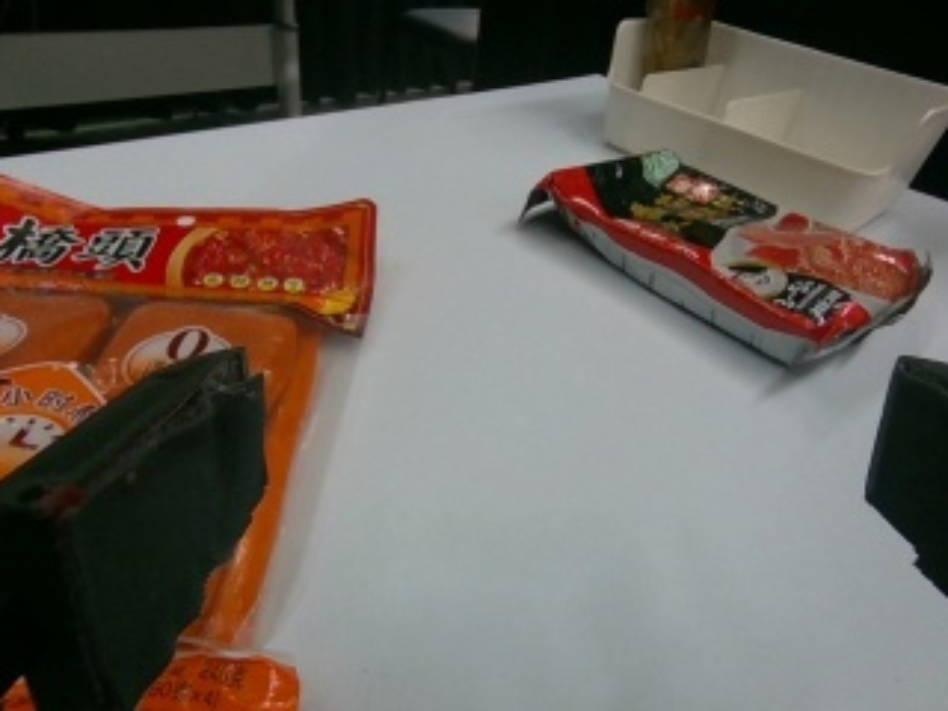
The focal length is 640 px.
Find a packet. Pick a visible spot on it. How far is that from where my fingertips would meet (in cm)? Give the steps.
Where the fingertips would meet: pixel (562, 392), depth: about 11.2 cm
Packet: pixel (780, 276), depth: about 31.2 cm
Forward = object depth - fingertip depth = 31.2 - 11.2 = 20.0 cm
Right of the fingertips: about 12.6 cm
Down from the fingertips: about -4.5 cm
Distance = sqrt(forward^2 + right^2 + down^2) = sqrt(20.0^2 + 12.6^2 + (-4.5)^2) = 24.1 cm
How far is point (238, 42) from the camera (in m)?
1.657
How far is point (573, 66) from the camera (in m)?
1.432
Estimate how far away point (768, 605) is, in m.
0.197
